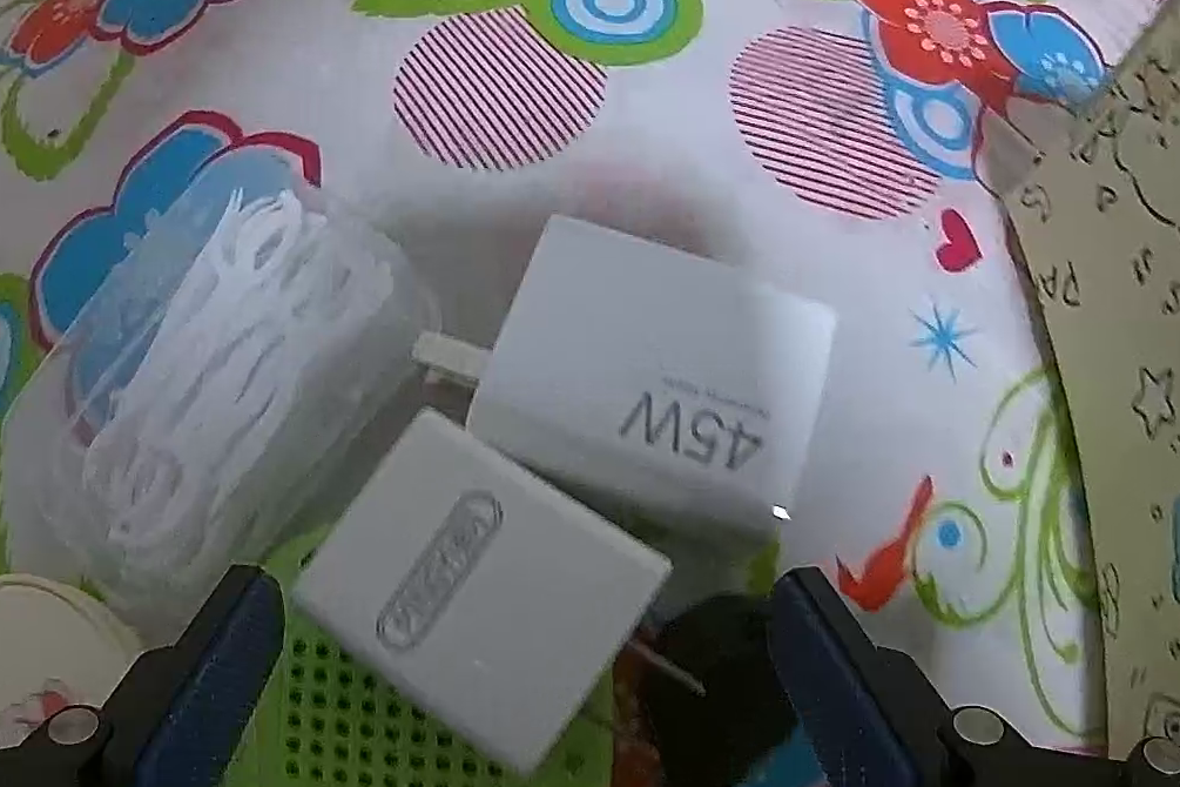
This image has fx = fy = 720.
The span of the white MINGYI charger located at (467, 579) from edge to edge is 4.4 cm.
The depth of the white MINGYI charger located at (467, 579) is 10.2 cm.
